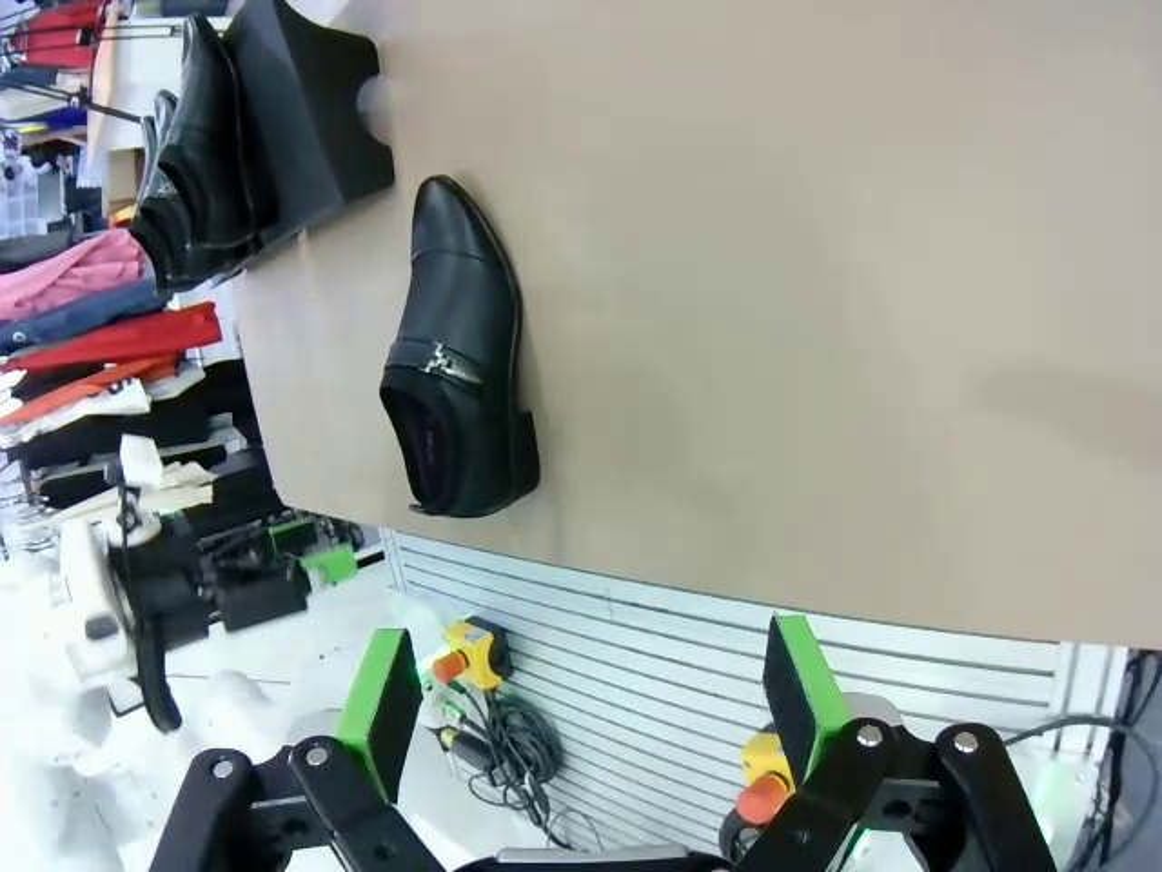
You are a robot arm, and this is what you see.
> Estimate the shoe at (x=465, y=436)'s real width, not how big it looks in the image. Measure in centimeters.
9.9cm.
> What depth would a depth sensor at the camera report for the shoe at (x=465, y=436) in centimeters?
48.0cm.
